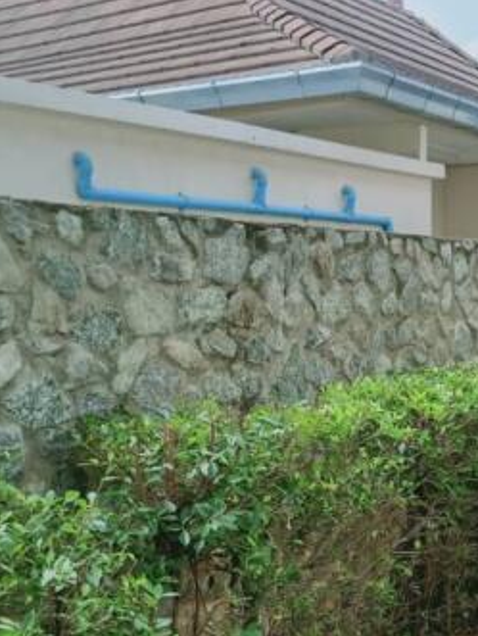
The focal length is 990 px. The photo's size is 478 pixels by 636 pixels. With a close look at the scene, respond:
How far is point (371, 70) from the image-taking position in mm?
7088

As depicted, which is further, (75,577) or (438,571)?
(438,571)

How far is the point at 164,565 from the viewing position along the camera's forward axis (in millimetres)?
2804

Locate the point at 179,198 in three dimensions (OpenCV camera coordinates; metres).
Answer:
(-0.31, -0.63, 5.46)

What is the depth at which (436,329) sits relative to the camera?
20.6 feet

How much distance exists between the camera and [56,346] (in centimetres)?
377

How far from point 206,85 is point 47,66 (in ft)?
7.30

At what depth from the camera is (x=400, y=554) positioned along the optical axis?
3903 millimetres

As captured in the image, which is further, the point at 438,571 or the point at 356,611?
the point at 438,571

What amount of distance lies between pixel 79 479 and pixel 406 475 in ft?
4.30

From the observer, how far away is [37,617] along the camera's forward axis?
2284mm

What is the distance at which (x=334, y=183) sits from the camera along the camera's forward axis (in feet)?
21.9

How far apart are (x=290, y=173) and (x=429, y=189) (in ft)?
5.62

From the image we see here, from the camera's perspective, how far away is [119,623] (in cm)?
240

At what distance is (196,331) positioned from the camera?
443cm

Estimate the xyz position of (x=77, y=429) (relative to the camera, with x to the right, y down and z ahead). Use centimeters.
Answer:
(-61, 42, 378)

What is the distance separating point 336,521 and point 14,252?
1.49 m

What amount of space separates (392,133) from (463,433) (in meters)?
4.63

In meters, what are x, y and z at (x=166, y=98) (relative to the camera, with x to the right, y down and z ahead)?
(-0.54, -1.64, 7.79)

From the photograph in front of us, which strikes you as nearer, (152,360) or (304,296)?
(152,360)

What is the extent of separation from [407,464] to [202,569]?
1.32 m

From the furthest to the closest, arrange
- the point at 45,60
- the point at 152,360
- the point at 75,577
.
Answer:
the point at 45,60
the point at 152,360
the point at 75,577

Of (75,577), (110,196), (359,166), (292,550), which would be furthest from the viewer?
(359,166)
